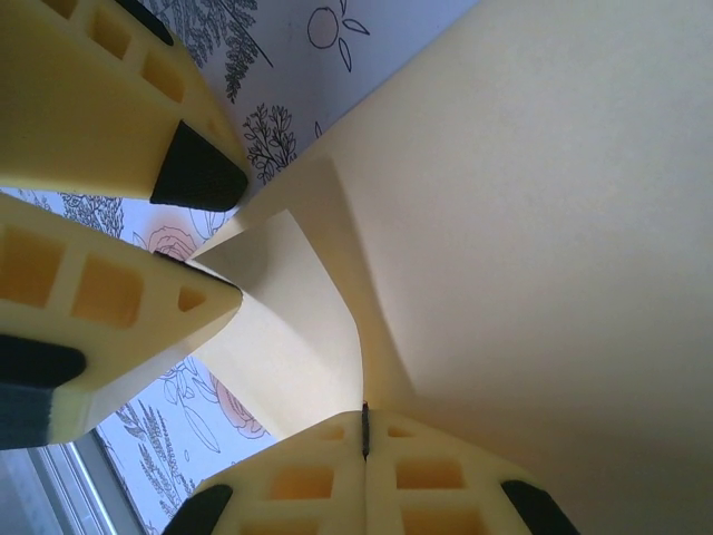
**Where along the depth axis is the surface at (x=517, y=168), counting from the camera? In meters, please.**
About 0.072 m from the camera.

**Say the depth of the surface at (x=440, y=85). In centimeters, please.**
7.7 cm, roughly.

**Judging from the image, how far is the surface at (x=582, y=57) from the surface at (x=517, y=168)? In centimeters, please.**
I'd say 1.8 cm.

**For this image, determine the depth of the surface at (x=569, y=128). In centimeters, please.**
I'd estimate 6.6 cm.

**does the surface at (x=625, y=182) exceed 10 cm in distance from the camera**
Nope.

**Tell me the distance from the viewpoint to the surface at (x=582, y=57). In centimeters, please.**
Somewhere near 6.4 cm.

